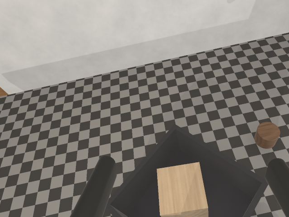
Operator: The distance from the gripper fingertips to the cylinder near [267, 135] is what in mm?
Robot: 189 mm
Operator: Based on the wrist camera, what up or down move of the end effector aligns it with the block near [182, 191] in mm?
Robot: 89 mm down
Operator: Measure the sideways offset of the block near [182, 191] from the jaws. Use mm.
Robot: 1 mm to the left
